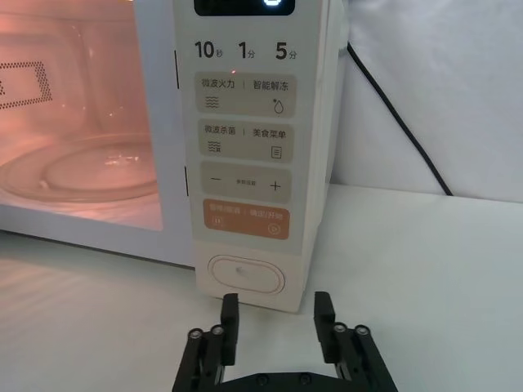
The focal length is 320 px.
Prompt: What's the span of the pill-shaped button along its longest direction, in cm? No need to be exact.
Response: 6

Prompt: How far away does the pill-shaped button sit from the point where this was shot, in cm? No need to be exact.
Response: 23

